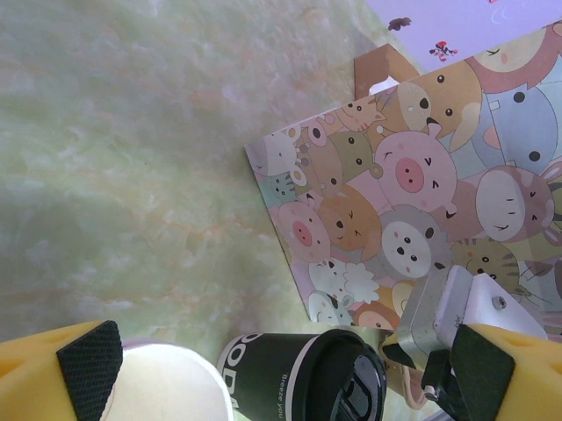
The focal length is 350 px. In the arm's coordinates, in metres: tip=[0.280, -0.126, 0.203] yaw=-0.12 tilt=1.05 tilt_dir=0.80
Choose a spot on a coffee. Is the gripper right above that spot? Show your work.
Coffee: pixel (299, 381)
Spot straight below the gripper: (72, 303)
Error right in the image: about 0.109 m
Error up in the image: about -0.046 m
Image right, in the arm's axes = (cos(yaw), sin(yaw)) = (cos(-0.12), sin(-0.12)) = (0.993, -0.120)
Image up, in the arm's axes = (-sin(yaw), cos(yaw)) = (0.120, 0.993)
Move = error right * image right + error up * image up = 0.109 * (0.993, -0.120) + (-0.046) * (0.120, 0.993) = (0.103, -0.059) m
Target = tip + move = (0.280, -0.126) + (0.103, -0.059) = (0.383, -0.185) m
Distance to move = sqrt(0.103^2 + (-0.059)^2) = 0.119 m
Lined up (within 0.02 m)? 0.119 >= 0.02, so no
